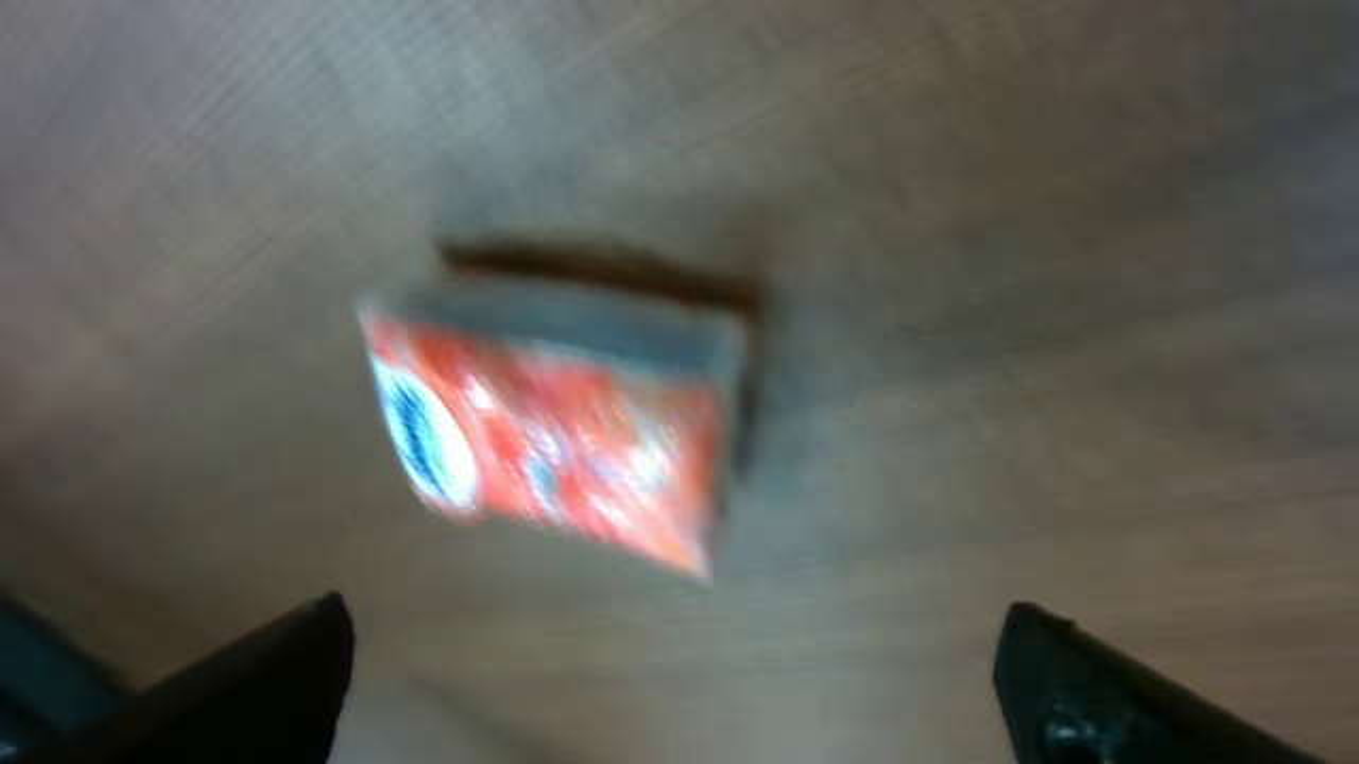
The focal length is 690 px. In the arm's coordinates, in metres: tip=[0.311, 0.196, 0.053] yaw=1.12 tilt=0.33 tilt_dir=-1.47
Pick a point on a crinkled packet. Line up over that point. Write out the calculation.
Crinkled packet: pixel (559, 383)
Going straight down, the gripper lands at: (733, 456)
Error right in the image ≈ -0.032 m
Error up in the image ≈ 0.012 m
Image right, in the arm's axes = (cos(yaw), sin(yaw)) = (cos(1.12), sin(1.12)) = (0.436, 0.900)
Image up, in the arm's axes = (-sin(yaw), cos(yaw)) = (-0.900, 0.436)
Move = error right × image right + error up × image up = -0.032 × (0.436, 0.900) + 0.012 × (-0.900, 0.436) = (-0.025, -0.024) m
New position = tip + move = (0.311, 0.196) + (-0.025, -0.024) = (0.286, 0.172) m
Length of the move = √((-0.025)² + (-0.024)²) = 0.035 m
Lined up before the move (within 0.02 m)? 0.035 ≥ 0.02, so no
